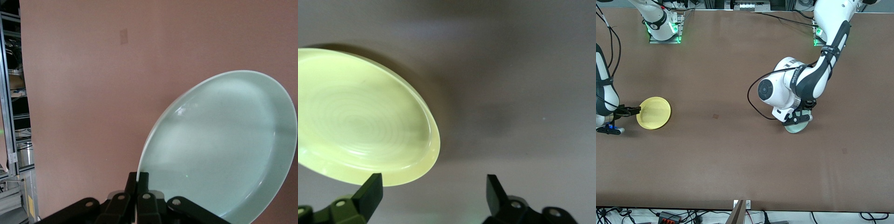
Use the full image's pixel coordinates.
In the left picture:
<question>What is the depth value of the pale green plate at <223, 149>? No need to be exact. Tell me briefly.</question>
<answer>It's 0.17 metres away.</answer>
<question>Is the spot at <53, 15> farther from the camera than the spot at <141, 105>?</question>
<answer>yes</answer>
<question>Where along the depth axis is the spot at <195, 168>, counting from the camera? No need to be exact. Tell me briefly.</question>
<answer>About 0.17 metres from the camera.</answer>
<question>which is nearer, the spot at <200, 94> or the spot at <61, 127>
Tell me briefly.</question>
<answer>The spot at <200, 94>, by the look of it.</answer>
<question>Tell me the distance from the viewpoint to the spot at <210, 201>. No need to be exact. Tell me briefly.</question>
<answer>Approximately 0.19 metres.</answer>
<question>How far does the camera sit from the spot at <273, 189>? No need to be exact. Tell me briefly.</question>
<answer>Its depth is about 0.19 metres.</answer>
